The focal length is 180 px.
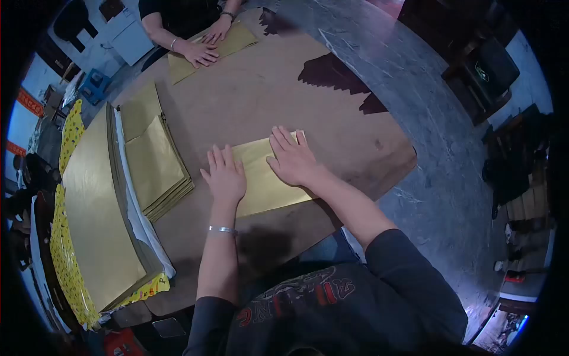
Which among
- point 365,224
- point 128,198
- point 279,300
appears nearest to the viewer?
point 279,300

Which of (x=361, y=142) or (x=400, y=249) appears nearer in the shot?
(x=400, y=249)

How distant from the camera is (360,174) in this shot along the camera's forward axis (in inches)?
16.72

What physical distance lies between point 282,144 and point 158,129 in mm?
381

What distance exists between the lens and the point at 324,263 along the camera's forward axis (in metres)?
0.422

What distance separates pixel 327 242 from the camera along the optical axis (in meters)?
0.424

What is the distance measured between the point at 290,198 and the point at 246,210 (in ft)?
0.344

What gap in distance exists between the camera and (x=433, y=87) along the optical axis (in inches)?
41.07

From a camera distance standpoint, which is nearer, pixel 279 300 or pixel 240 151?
pixel 279 300

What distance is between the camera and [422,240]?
0.829 metres

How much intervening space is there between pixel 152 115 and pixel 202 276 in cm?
51.8

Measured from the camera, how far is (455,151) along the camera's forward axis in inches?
35.97

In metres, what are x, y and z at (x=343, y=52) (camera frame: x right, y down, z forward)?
(0.474, -1.006, 1.143)

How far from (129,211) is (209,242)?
26.2 cm

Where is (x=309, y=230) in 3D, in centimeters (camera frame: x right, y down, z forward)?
(5.9, 12.0, 40.9)

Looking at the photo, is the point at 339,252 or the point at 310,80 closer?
the point at 339,252

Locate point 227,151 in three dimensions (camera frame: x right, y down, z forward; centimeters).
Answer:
(-14.2, -6.7, 43.6)

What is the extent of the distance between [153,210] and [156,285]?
20.2 centimetres

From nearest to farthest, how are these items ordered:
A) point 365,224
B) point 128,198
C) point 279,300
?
1. point 279,300
2. point 365,224
3. point 128,198

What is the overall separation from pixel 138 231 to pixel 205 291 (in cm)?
24.8

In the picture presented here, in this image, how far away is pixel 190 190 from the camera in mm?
425

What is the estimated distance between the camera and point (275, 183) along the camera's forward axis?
41.9 cm

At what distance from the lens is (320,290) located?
0.219m
